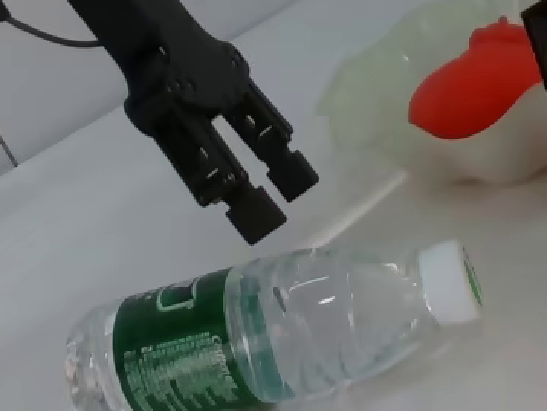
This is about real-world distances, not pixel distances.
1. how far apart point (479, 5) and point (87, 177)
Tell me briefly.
Roughly 364 mm in a straight line.
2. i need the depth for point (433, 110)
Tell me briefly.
Looks like 480 mm.
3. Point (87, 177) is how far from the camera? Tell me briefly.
Looks like 784 mm.
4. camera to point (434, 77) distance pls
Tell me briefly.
Roughly 497 mm from the viewpoint.
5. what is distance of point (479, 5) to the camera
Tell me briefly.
Its depth is about 585 mm.
